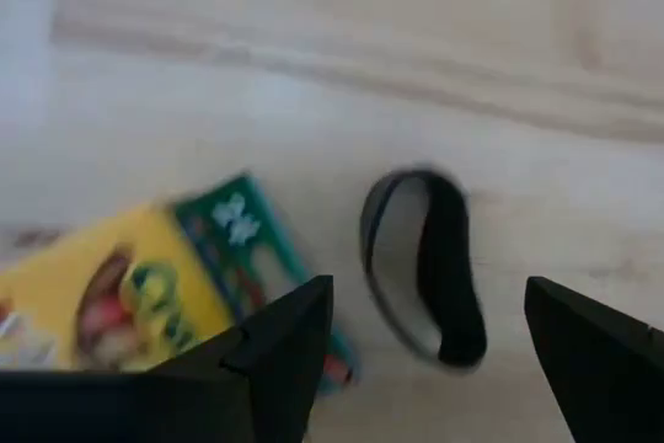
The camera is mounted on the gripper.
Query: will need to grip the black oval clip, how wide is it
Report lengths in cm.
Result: 3 cm
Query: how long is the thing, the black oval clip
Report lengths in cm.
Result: 6 cm
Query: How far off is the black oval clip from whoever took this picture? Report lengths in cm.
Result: 12 cm
